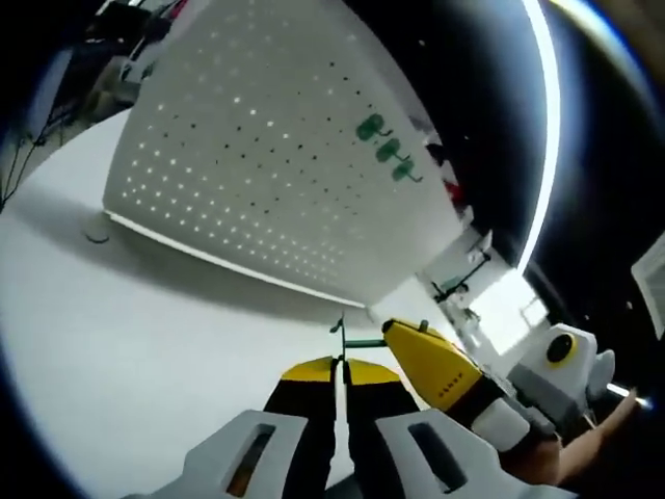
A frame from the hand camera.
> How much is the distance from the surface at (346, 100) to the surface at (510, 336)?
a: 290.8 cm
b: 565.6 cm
b: 565.6 cm
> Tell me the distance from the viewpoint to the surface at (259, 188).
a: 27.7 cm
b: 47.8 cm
a: 27.7 cm
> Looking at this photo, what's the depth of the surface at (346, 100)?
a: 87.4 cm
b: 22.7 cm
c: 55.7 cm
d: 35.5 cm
b: 22.7 cm
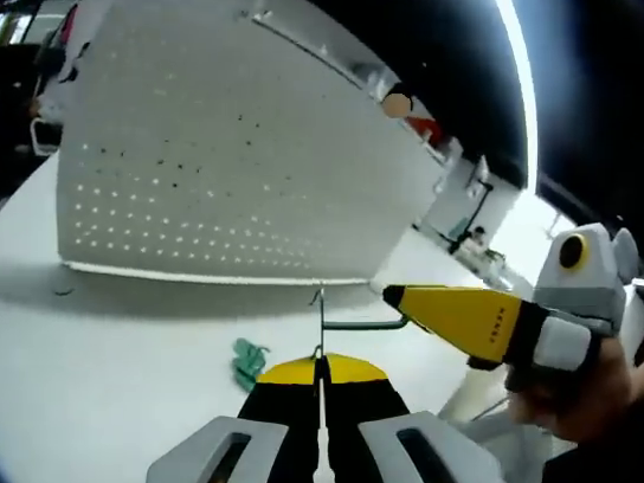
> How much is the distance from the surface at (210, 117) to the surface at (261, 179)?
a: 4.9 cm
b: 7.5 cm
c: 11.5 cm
c: 11.5 cm
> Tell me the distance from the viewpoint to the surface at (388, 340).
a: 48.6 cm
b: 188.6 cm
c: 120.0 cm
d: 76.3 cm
a: 48.6 cm
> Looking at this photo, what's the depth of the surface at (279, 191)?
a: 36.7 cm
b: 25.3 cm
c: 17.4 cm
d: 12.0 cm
a: 36.7 cm
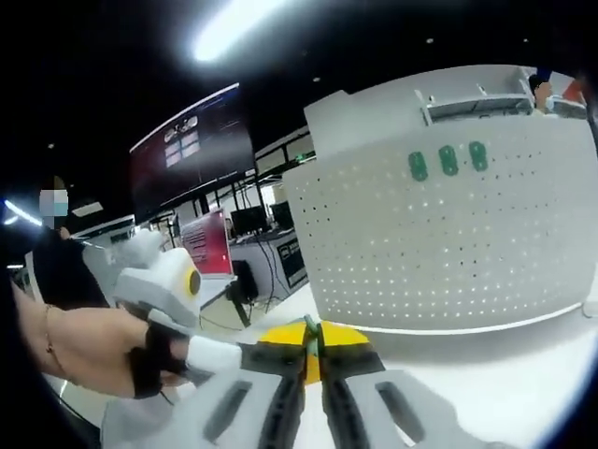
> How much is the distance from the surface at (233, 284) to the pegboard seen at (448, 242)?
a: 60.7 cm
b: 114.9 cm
a: 60.7 cm
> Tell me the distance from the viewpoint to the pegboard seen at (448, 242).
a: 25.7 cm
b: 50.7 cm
a: 25.7 cm
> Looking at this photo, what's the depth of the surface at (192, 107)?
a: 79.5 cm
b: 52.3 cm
b: 52.3 cm
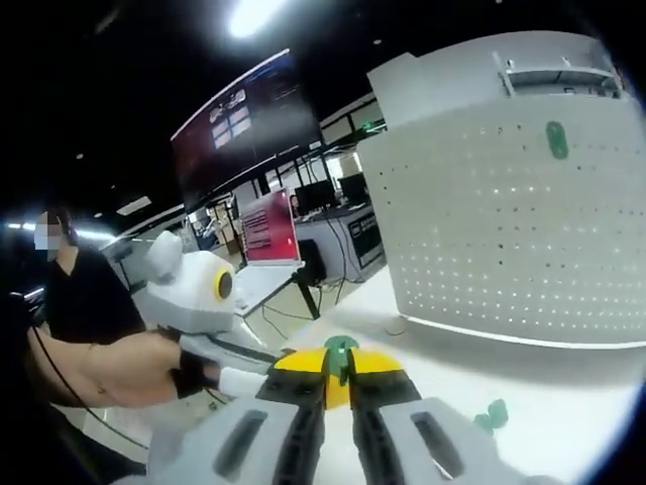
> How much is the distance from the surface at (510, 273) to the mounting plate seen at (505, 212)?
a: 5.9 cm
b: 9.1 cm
b: 9.1 cm
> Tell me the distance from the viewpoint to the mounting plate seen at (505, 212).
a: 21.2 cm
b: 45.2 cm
a: 21.2 cm
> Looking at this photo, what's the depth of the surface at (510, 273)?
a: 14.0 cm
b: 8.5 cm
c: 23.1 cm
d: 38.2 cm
c: 23.1 cm
